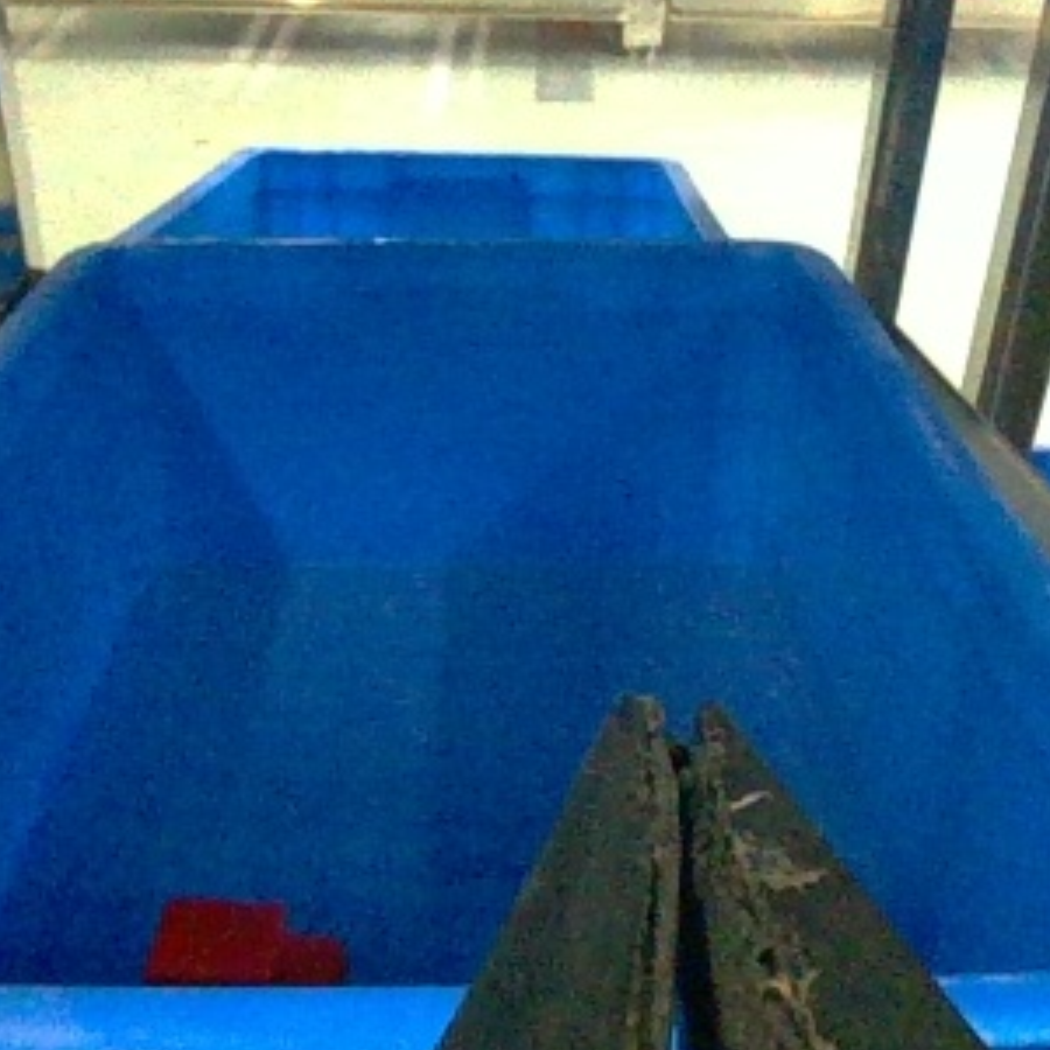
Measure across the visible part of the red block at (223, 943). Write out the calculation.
Real size ≈ 3.6 cm
Edge pixels: (155, 943), (285, 943)
Size in the image = 285 - 155 = 130 px
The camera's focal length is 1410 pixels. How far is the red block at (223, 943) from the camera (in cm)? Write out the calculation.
Depth = focal length × real size / size in the image = 1410 × 3.6 / 130 = 39.0 cm
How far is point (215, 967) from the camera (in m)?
0.385
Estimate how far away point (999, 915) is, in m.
0.351
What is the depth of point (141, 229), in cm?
74.6
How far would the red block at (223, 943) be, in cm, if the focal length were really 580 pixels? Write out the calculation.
Depth = focal length × real size / size in the image = 580 × 3.6 / 130 = 16.1 cm
